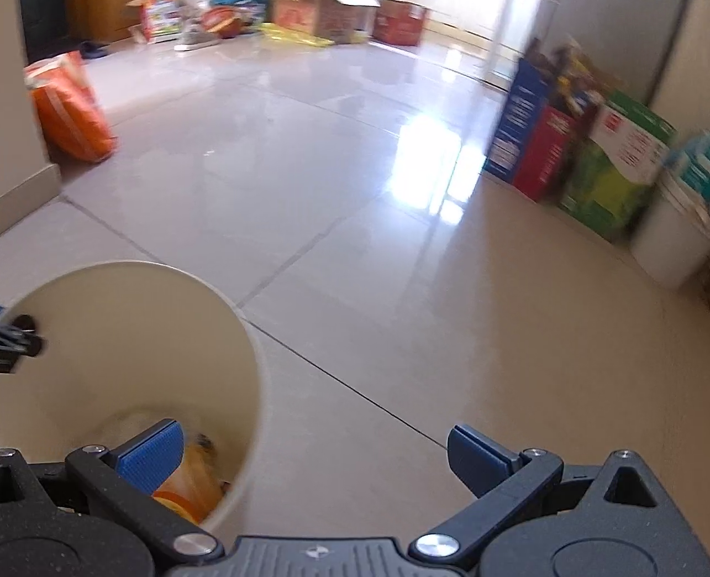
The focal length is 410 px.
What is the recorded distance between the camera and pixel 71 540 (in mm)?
44

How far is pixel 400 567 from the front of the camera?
50 millimetres

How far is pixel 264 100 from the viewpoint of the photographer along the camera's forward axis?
1206 mm

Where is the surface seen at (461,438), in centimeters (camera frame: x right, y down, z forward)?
(3.4, 4.6, 11.9)

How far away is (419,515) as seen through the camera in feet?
1.49

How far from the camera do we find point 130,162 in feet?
2.84

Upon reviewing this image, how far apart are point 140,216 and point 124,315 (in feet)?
1.65

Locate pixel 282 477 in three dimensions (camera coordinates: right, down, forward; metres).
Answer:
(-0.087, 0.229, 0.459)

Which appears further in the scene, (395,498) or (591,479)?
(395,498)

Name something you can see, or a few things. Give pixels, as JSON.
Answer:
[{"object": "bin", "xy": [199, 339]}, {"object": "white bucket", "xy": [674, 239]}]

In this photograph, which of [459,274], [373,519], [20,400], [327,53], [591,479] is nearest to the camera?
[591,479]

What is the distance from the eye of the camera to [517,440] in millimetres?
554

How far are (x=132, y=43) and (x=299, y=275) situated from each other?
1.94m

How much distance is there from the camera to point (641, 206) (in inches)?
37.86

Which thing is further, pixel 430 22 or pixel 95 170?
pixel 430 22

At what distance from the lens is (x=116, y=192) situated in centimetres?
77.9

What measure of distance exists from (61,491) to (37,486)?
0.041ft

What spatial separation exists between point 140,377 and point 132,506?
356 millimetres
